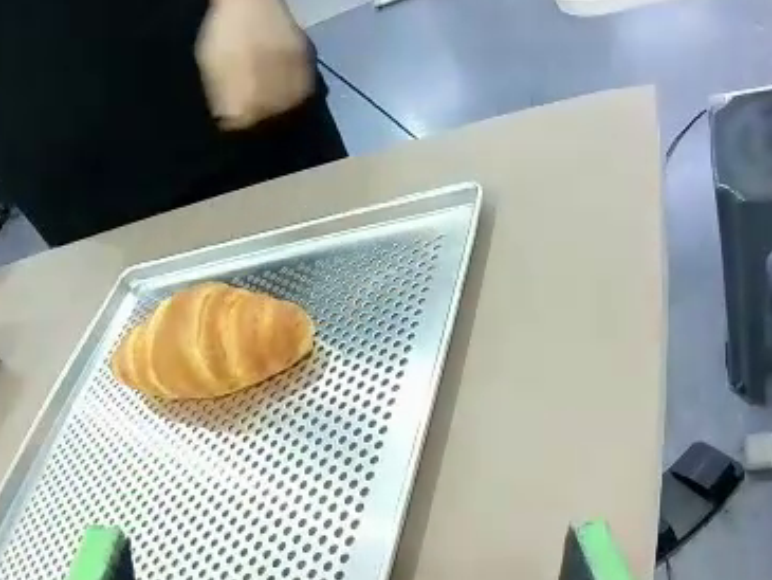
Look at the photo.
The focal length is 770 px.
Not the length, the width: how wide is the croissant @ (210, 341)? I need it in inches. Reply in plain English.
Looks like 2.6 inches.
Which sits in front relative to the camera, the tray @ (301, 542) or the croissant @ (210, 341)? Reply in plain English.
It looks like the tray is nearer.
